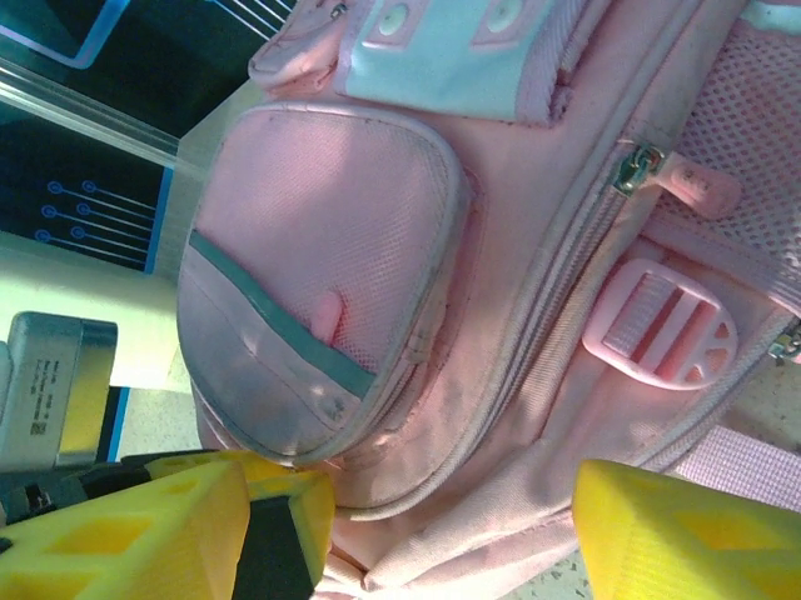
- the teal strip at pixel 352,378 forward distance from tips along the approach axis: 7.9 cm
- required lateral move for the teal strip at pixel 352,378: left
